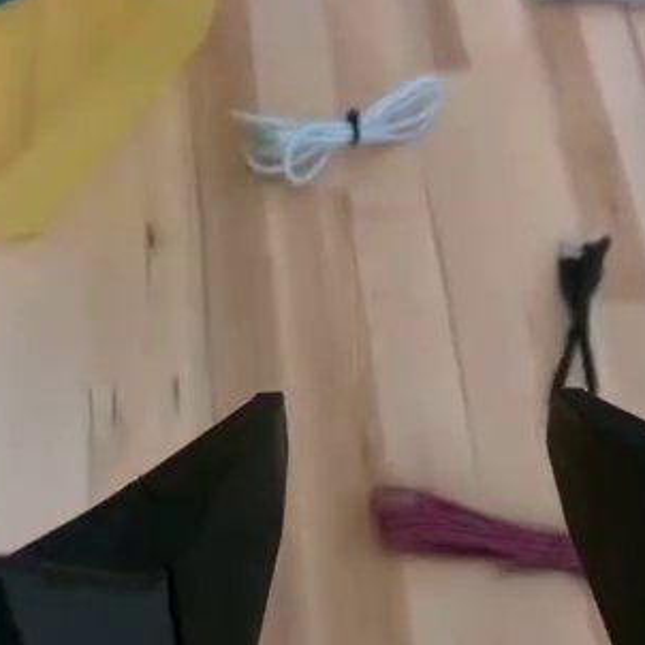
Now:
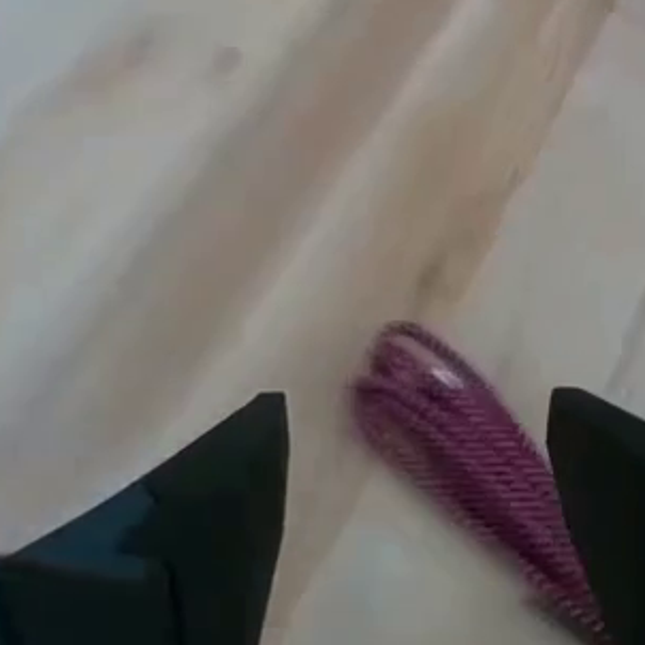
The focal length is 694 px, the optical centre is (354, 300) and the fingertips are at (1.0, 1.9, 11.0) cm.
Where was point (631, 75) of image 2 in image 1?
[385, 248]
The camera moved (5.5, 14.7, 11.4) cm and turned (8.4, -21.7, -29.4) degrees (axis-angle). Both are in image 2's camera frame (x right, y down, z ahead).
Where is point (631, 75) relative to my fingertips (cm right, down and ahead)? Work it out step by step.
In image 1: (385, 248)
Lens distortion: small
Corrected for the turn = (385, 248) rotated by (-8.4, 21.7, 29.4) degrees = (652, 442)
Parallax in y = 442 - 75 = 367 px
Pixels from centre = 442 - 300 = 142 px
Depth = (focal length * move down - pixels from centre * move ahead) / parallax = (694 * 14.7 - 142 * 11.4) / 367 = (10201.8 - 1618.8) / 367 = 8583 / 367 = 23.4 cm
Right of the camera = (x - centre x) * depth / focal length = (631 - 354) * 23.4 / 694 = 9.3 cm
Down from the camera = (y - centre y) * depth / focal length = (75 - 300) * 23.4 / 694 = -7.6 cm
From the fingertips = (right, down, depth) - fingertips = (9.3, -7.6, 23.4) - (1.0, 1.9, 11.0) = (8.3, -9.5, 12.4) cm
Would the fingertips close on that exact spot? no
